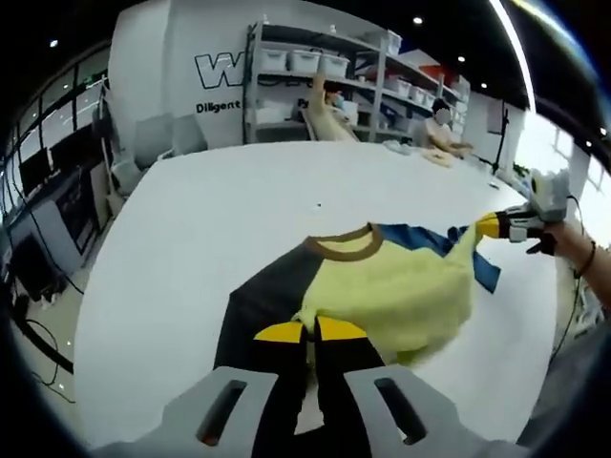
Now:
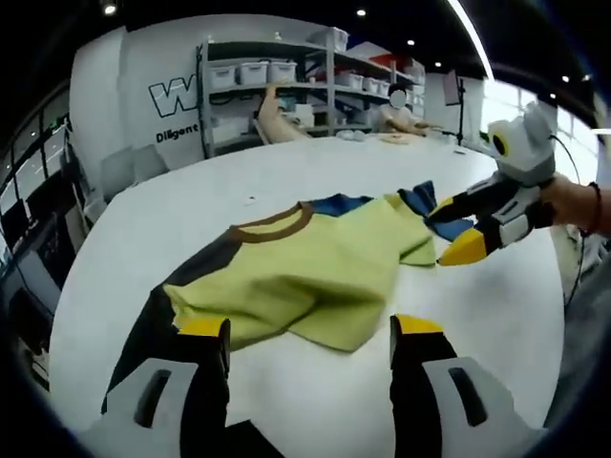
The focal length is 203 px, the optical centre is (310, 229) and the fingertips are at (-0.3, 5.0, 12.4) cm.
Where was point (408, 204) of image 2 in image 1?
[460, 245]
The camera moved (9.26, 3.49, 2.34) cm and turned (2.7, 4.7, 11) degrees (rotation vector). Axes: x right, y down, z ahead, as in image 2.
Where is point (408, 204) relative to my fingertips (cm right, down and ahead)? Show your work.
In image 1: (460, 245)
Lens distortion: too large to triangulate
Depth ≈ 31.3 cm
Right of the camera ≈ 16.6 cm
Down from the camera ≈ -4.1 cm
From the fingertips = (right, down, depth) − fingertips = (16.6, -4.1, 31.3) − (-0.3, 5.0, 12.4) = (16.9, -9.1, 18.9) cm
Between the fingers? no
